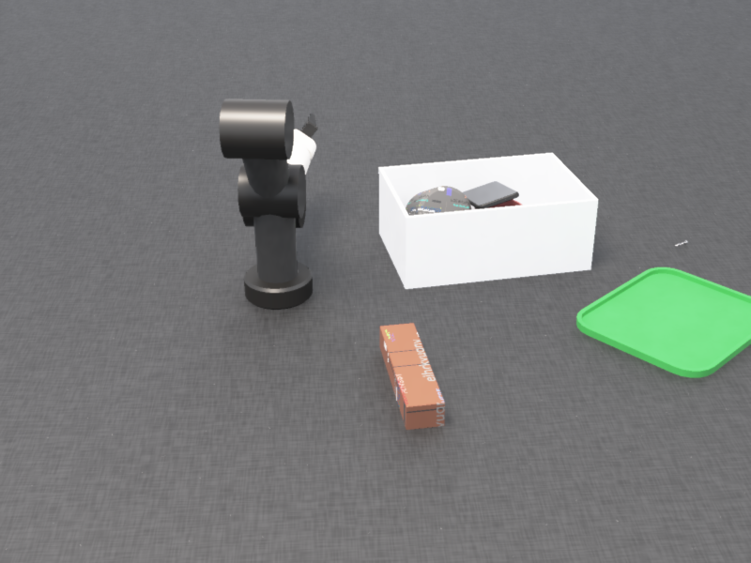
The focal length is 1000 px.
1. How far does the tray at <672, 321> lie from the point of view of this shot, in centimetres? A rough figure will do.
about 144 centimetres
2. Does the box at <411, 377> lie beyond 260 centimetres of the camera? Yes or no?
no
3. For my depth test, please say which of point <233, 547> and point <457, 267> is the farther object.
point <457, 267>
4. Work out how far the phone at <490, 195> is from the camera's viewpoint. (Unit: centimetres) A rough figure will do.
about 157 centimetres
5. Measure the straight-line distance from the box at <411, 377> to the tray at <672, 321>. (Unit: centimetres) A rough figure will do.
about 43 centimetres
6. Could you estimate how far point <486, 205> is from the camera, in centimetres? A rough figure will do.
about 153 centimetres
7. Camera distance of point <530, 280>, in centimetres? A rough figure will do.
about 156 centimetres
